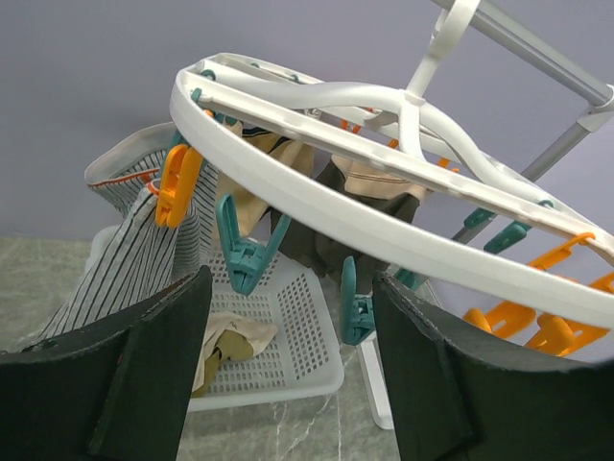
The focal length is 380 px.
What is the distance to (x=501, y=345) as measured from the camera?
78mm

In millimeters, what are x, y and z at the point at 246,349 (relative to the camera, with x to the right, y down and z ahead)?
(-95, 184, 596)

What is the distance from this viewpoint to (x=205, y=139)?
0.17 metres

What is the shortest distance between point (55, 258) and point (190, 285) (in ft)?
1.87

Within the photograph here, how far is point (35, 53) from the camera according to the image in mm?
398

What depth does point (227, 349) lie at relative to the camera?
56.3 centimetres

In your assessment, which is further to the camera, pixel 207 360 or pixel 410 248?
pixel 207 360

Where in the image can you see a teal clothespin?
(240, 254)

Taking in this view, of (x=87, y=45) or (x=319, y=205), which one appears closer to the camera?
(x=319, y=205)

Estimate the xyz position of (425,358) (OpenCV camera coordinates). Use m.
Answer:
(0.027, 0.028, 0.084)

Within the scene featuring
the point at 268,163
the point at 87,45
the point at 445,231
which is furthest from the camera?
the point at 445,231

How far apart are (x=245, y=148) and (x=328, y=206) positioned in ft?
0.14

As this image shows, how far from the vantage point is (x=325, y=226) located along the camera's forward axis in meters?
0.16

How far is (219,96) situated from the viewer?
0.22 m

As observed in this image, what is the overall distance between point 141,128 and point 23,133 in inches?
5.41

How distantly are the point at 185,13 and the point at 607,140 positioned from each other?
0.78 meters

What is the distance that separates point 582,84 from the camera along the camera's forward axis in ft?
1.22

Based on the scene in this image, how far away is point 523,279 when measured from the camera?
0.545 ft
